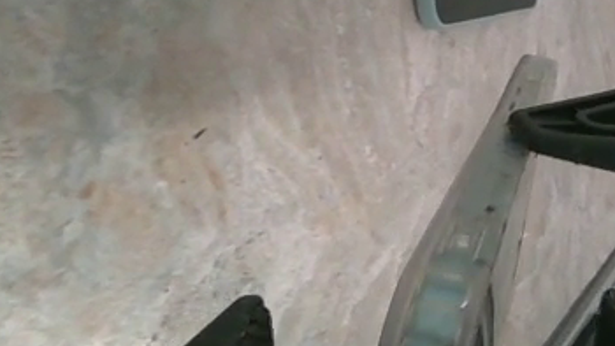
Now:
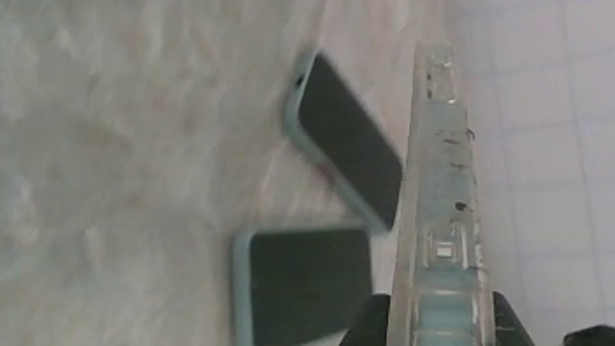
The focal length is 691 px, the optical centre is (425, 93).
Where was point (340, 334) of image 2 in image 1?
[507, 16]
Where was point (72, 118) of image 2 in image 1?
out of view
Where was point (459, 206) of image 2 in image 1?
moved
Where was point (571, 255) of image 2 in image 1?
out of view
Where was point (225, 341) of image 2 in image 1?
[408, 3]
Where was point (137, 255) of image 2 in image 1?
out of view
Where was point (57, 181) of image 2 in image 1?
out of view
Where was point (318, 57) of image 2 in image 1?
out of view
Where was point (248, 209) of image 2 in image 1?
out of view
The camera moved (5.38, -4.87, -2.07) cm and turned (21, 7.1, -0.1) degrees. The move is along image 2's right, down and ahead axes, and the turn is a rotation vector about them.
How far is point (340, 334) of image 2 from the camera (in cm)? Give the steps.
In image 1: (507, 16)
Lens distortion: small
With the camera's turn undone = (507, 16) rotated by (-21, -7.1, 0.1) degrees = (421, 274)
Disparity in x = 421 - 340 = 81 px
Pixels from centre = 421 - 425 = -4 px
Depth = (focal length × move right - pixels from centre × move ahead) / disparity = (691 × 5.38 - (-4) × (-2.07)) / 81 = (3717.58 - 8.28) / 81 = 3709.3 / 81 = 45.8 cm
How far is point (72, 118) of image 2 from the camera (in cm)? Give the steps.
In image 1: out of view, so can't triangulate
Depth ≈ 30.2 cm
